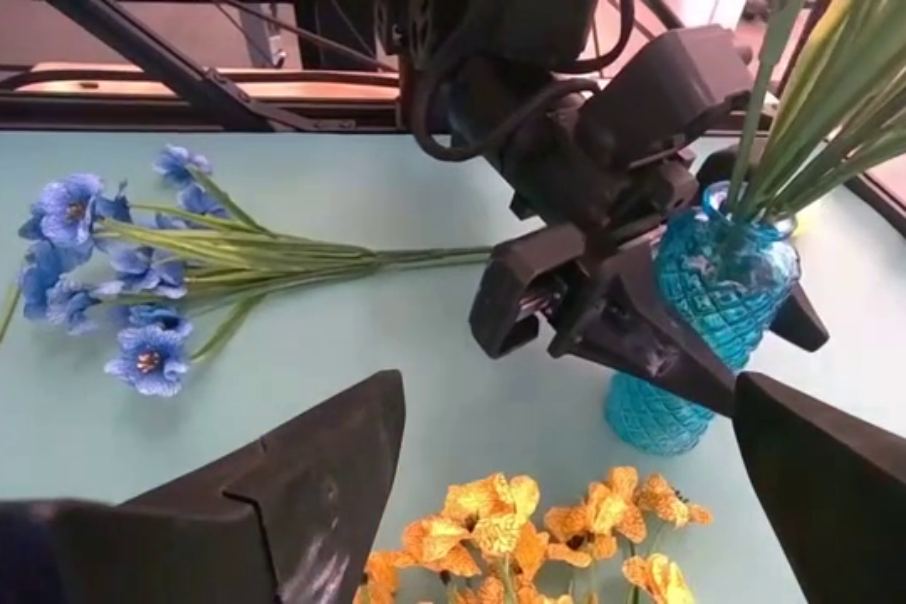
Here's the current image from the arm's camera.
Prompt: How far sideways must you move the gripper to be aligned with the green stem at (7, 307)?
A: 29.2 centimeters left
B: 29.2 centimeters right
Response: A

Prompt: Along the hand's own axes, what displacement gets it to the vase at (727, 262)?
A: 6.0 centimeters right, 0.3 centimeters up and 8.5 centimeters forward
B: 6.0 centimeters left, 0.3 centimeters up and 8.5 centimeters forward
Response: A

Prompt: How far forward is the green stem at (7, 307), measured from the fingertips along where the gripper points?
A: 17.7 centimeters
B: 34.9 centimeters
C: 68.8 centimeters
Response: A

